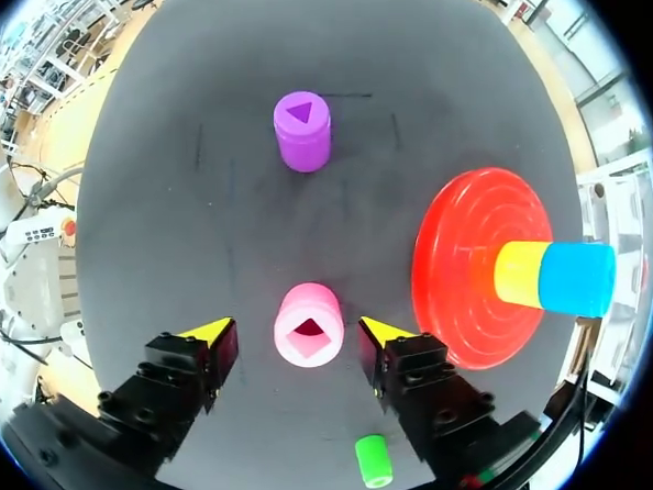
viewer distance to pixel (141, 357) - 15.9 centimetres
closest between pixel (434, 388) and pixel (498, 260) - Pixel (434, 388)
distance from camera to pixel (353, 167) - 16.3 centimetres
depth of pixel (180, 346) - 6.7 centimetres
